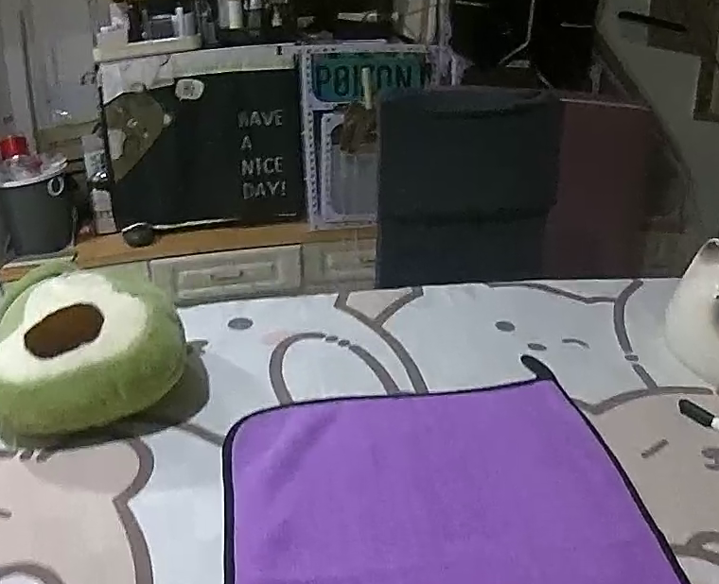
### Compare the depth of point (123, 368) and point (357, 194); which is closer to the camera?
A. point (357, 194) B. point (123, 368)
B. point (123, 368)

### What's the camera depth reading for point (569, 575)?
A. 0.89 metres B. 0.41 metres
B. 0.41 metres

### What depth does the camera see point (199, 221) at?
A. 0.40 metres B. 1.28 metres C. 0.72 metres D. 2.28 metres
D. 2.28 metres

### Guess how far point (661, 256) is from the lens.
A. 4.13 metres B. 2.58 metres
B. 2.58 metres

### Point (185, 76) is how far from the camera?
A. 0.57 metres B. 1.08 metres C. 3.97 metres D. 2.07 metres
D. 2.07 metres

### Estimate how far point (185, 76) lies from point (391, 324) in the physical scene.
A. 1.65 metres B. 3.50 metres
A. 1.65 metres

### Estimate the camera's range to point (391, 324).
A. 0.70 metres B. 0.23 metres C. 0.40 metres D. 1.20 metres
A. 0.70 metres

